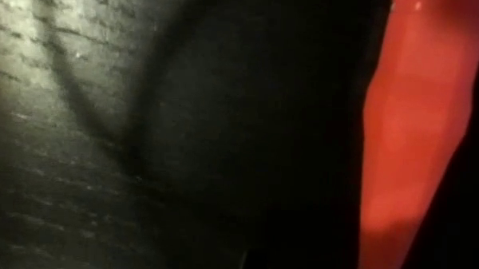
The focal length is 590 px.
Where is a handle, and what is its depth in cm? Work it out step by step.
Position in the image: (416, 110)
Endpoints: (370, 81), (472, 105)
Apparent size = √((472 - 370)² + (105 - 81)²) = 105 px
Physical size ≈ 2.7 cm
Depth = focal length × physical size / apparent size = 590 × 2.7 / 105 = 15.2 cm
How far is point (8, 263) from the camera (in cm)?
18.1
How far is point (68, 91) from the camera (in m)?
0.163
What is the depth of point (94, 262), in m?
0.181
